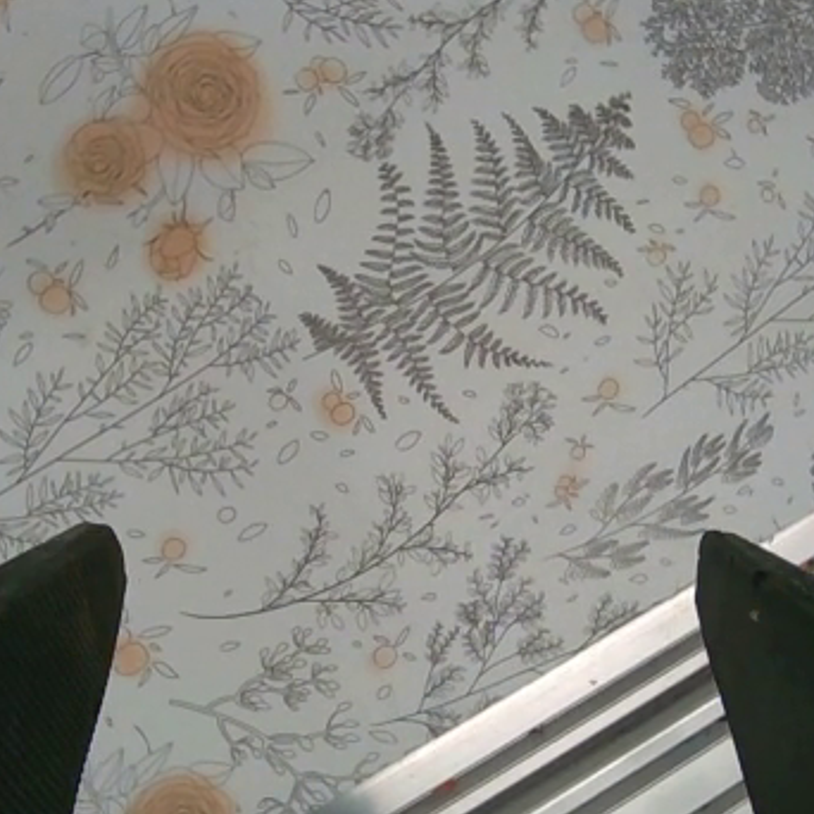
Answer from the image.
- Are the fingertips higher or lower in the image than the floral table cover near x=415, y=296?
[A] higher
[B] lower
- B
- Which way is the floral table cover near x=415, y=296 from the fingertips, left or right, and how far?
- Right: 0.3 centimeters
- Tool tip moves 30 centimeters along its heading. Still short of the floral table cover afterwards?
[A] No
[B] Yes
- A
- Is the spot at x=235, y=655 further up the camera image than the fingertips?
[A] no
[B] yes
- A
